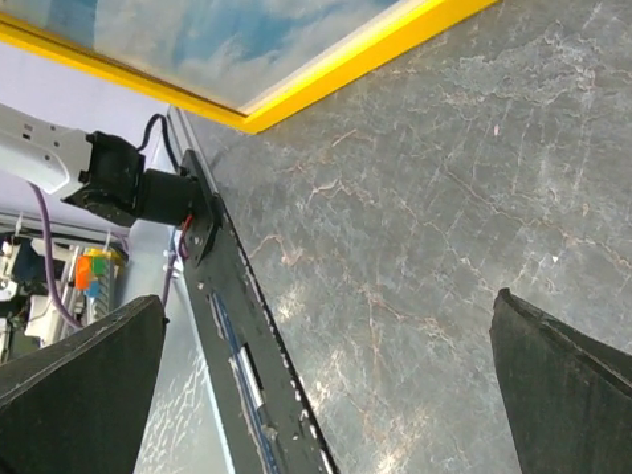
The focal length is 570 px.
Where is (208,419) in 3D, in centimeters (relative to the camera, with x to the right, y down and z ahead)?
(-10.3, 17.6, 55.3)

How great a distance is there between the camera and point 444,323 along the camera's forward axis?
0.299m

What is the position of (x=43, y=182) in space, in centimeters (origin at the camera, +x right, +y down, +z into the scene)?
(-28.3, -5.7, 60.3)

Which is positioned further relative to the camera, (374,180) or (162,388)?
(162,388)

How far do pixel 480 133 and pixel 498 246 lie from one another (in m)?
0.065

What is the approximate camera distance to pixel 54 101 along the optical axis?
889 mm

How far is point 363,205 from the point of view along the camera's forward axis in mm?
389

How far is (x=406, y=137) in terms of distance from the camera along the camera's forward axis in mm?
360

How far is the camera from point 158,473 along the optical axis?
653 mm

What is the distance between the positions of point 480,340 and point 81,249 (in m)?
0.961

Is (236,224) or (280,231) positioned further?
(236,224)

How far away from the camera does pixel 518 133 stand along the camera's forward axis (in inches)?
10.92

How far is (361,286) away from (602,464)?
0.940 feet

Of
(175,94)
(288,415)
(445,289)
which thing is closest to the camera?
(445,289)

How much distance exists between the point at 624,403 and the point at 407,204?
0.271 meters

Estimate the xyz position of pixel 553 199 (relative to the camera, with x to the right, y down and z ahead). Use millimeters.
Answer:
(106, -17, 253)

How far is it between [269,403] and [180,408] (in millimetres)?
210

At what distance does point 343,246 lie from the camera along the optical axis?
0.402m

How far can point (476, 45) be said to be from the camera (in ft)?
1.024

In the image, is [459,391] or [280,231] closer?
[459,391]

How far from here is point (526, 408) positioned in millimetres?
120

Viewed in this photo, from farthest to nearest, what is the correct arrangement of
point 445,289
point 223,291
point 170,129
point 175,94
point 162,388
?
point 170,129
point 162,388
point 223,291
point 175,94
point 445,289

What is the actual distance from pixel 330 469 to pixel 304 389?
6.2cm
